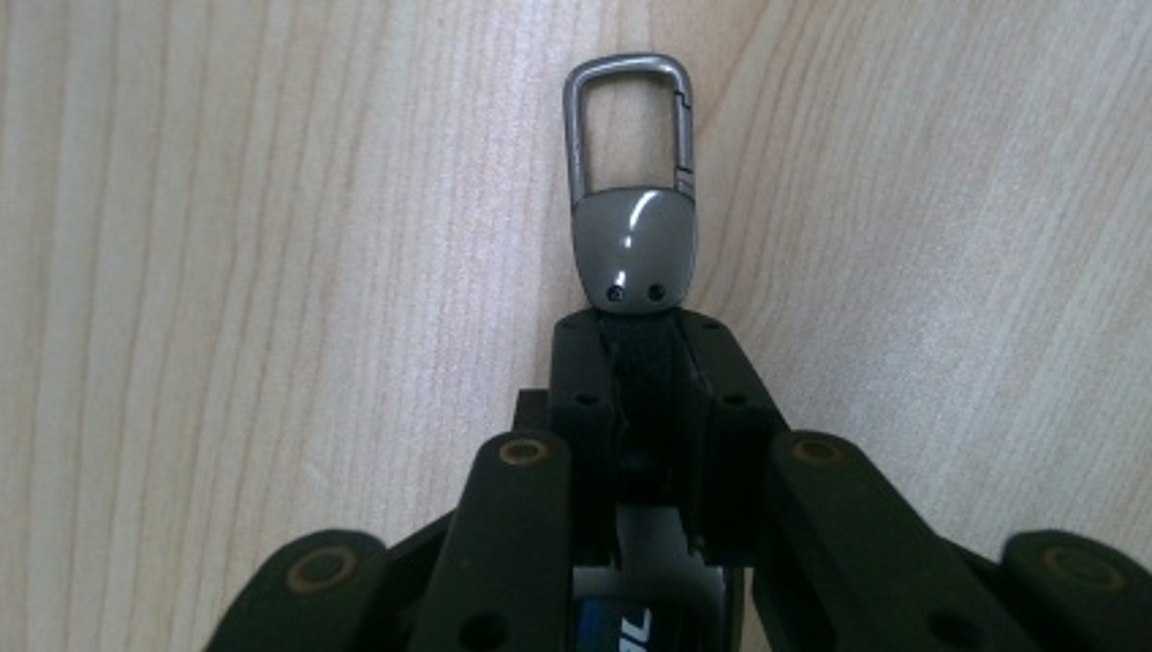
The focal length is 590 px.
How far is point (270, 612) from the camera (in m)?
0.05
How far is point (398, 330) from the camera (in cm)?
11.3
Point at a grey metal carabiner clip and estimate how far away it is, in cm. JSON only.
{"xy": [634, 224], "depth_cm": 8.3}
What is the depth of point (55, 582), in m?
0.13
